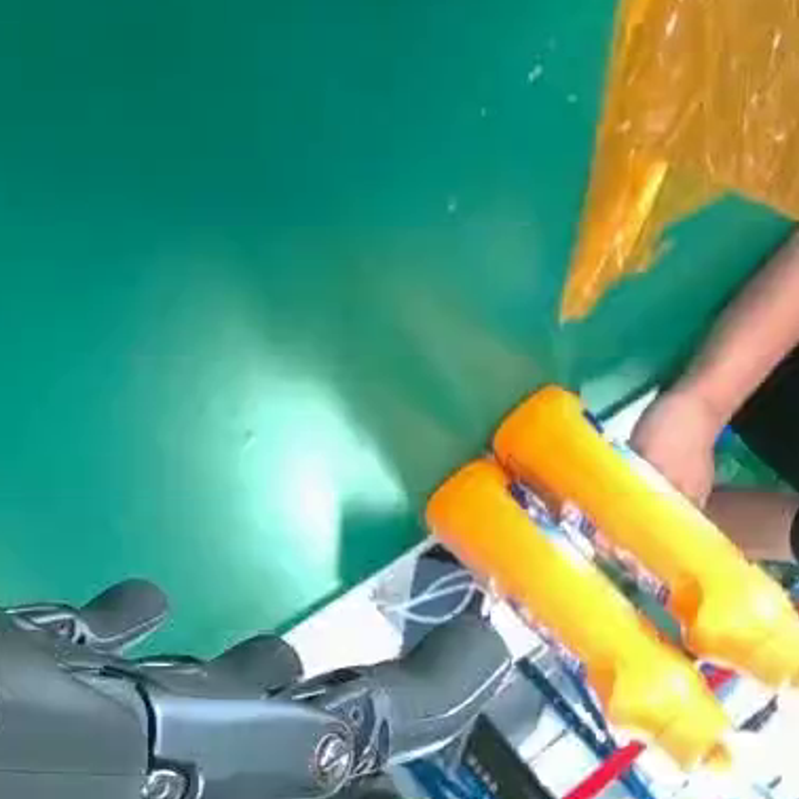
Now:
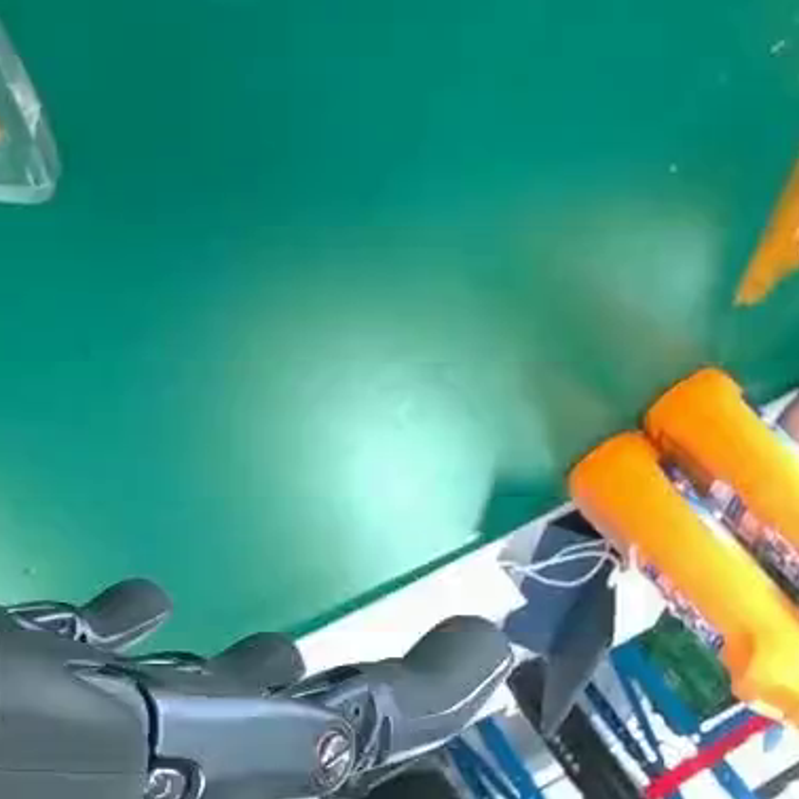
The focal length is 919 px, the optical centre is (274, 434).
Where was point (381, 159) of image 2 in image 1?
[109, 241]
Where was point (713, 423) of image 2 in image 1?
[557, 444]
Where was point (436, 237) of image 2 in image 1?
[199, 308]
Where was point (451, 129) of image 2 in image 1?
[183, 201]
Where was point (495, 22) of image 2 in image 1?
[202, 88]
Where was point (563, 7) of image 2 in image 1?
[278, 63]
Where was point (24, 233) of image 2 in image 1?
out of view
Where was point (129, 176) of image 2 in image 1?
out of view
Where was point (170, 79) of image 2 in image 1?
out of view
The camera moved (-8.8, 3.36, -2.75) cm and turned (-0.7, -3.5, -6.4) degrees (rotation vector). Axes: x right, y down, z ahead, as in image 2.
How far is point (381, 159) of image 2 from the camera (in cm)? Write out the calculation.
Match in image 1: (109, 241)
Lens distortion: small
Without the rotation = (109, 241) rotated by (0.7, 3.5, 6.4) degrees = (189, 217)
Disparity in x = 189 - 381 = -192 px
Pixels from centre = 189 - 274 = -85 px
Depth = (focal length * move right - pixels from centre * move ahead) / disparity = (919 * (-8.8) - (-85) * (-2.75)) / (-192) = (-8087.2 - 233.75) / (-192) = -8320.95 / (-192) = 43.3 cm
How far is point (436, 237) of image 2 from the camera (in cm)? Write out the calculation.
Match in image 1: (199, 308)
Lens distortion: small
Without the rotation = (199, 308) rotated by (0.7, 3.5, 6.4) degrees = (270, 292)
Disparity in x = 270 - 436 = -166 px
Pixels from centre = 270 - 274 = -4 px
Depth = (focal length * move right - pixels from centre * move ahead) / disparity = (919 * (-8.8) - (-4) * (-2.75)) / (-166) = (-8087.2 - 11) / (-166) = -8098.2 / (-166) = 48.8 cm
